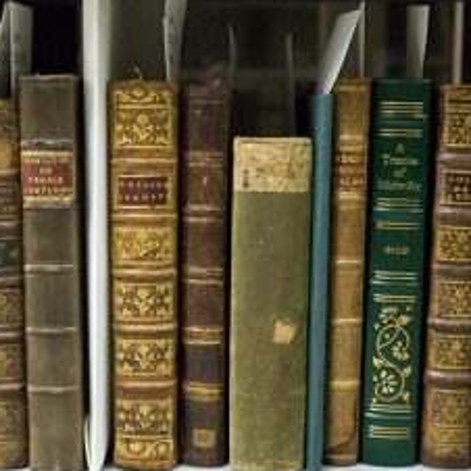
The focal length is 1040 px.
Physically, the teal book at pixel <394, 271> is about 0.202 m in length.
